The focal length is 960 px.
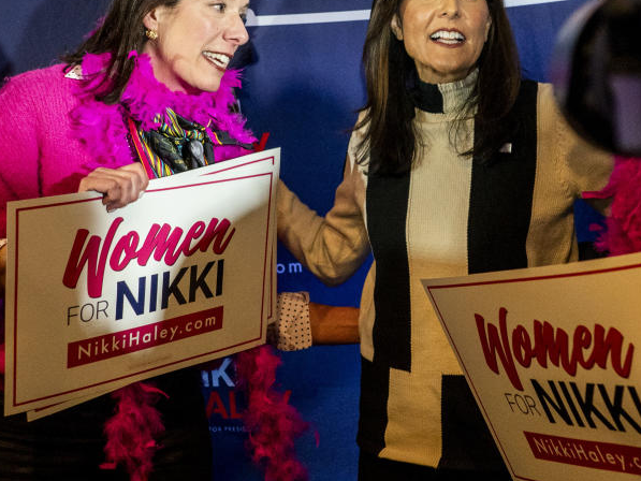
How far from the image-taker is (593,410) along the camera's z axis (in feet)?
4.42

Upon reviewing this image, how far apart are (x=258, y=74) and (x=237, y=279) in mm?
518

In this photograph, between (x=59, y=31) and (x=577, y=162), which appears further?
(x=59, y=31)

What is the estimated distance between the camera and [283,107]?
2202 millimetres

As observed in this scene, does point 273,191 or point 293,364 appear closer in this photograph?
point 273,191

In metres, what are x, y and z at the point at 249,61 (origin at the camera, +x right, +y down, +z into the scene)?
(-0.16, -0.41, 2.19)

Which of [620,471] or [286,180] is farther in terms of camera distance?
[286,180]

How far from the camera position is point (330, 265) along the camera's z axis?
6.66 ft

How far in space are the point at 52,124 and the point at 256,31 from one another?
518 mm

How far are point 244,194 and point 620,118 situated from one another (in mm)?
1295

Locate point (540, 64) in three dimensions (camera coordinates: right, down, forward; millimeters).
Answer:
(459, -367, 1962)

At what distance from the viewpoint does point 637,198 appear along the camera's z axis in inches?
57.6

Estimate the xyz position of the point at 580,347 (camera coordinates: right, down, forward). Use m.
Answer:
(0.37, 0.15, 1.33)

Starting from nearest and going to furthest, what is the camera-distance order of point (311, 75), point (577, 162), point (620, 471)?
1. point (620, 471)
2. point (577, 162)
3. point (311, 75)

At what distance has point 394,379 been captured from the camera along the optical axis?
180cm

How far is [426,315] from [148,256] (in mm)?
538

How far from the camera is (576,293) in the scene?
132cm

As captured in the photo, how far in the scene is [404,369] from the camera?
178 centimetres

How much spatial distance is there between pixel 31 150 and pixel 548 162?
3.22ft

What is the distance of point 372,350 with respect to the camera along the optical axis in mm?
1865

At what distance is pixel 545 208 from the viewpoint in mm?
1715

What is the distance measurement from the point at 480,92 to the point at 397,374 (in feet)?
1.81

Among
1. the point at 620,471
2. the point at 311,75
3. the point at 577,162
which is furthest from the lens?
the point at 311,75
